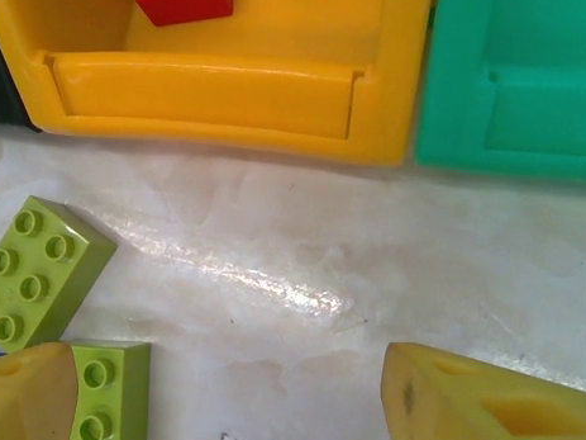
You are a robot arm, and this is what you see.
Measure the sideways offset of the orange-yellow bin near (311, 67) from the jaws. (in centimetres) -> right: 2.2
Measure the sideways offset of the green container near (528, 93) from the jaws. (in centimetres) -> right: 6.8
Looking at this wrist-camera photo, should the end effector go up or down to be pointed right at the green container near (528, 93)? -> up
Ignoring left-right and up-down, how far ahead of the fingers along the tool axis is the green container near (528, 93)? (in centimetres) -> 4.0
